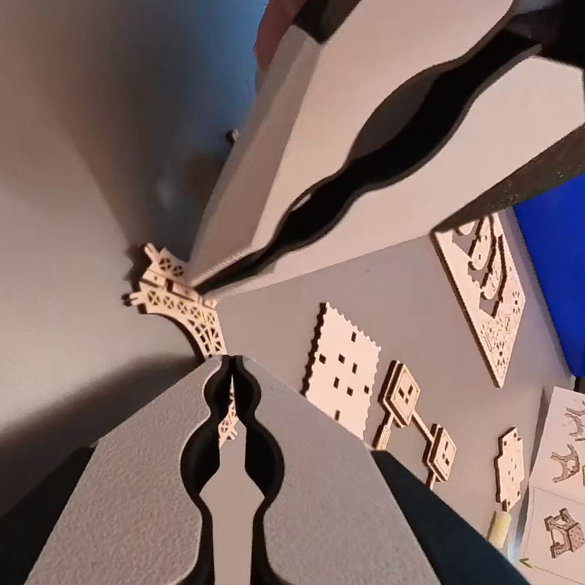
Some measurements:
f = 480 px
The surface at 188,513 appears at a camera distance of 7.2 centimetres.
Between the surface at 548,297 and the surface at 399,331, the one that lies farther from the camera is the surface at 548,297.
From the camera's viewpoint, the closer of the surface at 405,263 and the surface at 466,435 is the surface at 405,263.
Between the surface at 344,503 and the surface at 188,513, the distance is 2.7 centimetres.
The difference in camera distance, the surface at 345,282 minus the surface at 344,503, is 14.4 centimetres.
